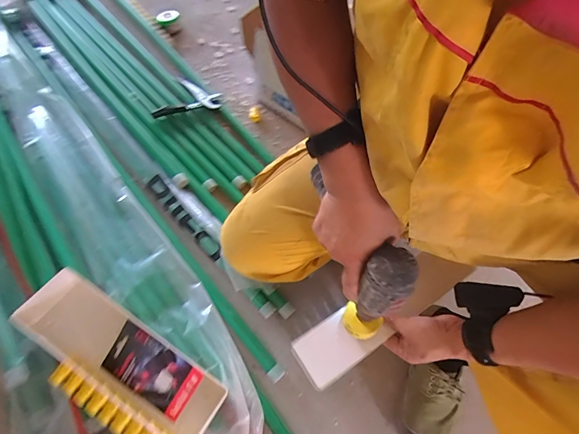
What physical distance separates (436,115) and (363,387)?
0.528m

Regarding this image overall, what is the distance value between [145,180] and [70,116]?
10.24 inches

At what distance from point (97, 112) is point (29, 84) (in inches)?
7.44

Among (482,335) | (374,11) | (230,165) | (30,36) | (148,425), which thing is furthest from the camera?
(30,36)

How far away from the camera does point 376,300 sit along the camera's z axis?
0.382m

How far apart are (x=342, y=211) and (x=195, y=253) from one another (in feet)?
1.357

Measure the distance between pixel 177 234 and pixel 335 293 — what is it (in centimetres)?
34.5

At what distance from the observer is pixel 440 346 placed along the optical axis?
45.1 centimetres

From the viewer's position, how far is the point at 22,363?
0.504 m

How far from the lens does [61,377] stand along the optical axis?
489 mm

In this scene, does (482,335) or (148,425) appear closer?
(482,335)

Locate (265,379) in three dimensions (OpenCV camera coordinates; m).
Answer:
(-0.045, 0.288, 0.591)

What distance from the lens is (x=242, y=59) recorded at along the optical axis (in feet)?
3.037

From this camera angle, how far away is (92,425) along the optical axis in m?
0.505

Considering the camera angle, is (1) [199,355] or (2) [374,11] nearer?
(2) [374,11]

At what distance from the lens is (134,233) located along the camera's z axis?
65.0 cm

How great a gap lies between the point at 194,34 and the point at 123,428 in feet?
3.190

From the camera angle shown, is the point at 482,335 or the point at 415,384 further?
the point at 415,384

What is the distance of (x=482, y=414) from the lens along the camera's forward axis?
600mm

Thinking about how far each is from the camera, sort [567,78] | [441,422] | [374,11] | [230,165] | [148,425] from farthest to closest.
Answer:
[230,165] → [441,422] → [148,425] → [374,11] → [567,78]

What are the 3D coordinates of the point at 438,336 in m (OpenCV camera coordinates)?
(0.198, 0.160, 0.456)

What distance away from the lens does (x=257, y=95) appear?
87.7 cm

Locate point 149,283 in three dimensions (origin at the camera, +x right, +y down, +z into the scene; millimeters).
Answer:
(-260, 123, 610)
